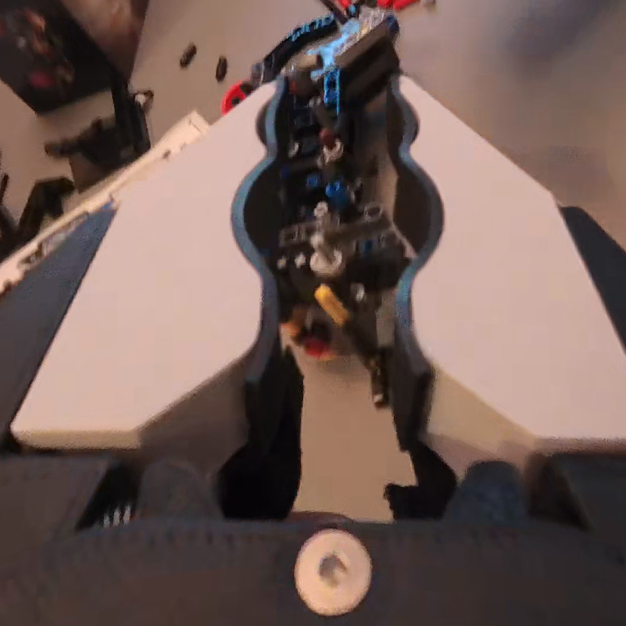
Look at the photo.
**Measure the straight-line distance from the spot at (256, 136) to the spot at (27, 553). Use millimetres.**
71 millimetres

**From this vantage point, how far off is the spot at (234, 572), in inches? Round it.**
2 inches

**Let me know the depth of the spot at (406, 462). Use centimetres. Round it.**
23 centimetres

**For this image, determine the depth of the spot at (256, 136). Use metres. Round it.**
0.11 metres

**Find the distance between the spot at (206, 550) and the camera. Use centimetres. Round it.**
6 centimetres

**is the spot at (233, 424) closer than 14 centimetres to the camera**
Yes

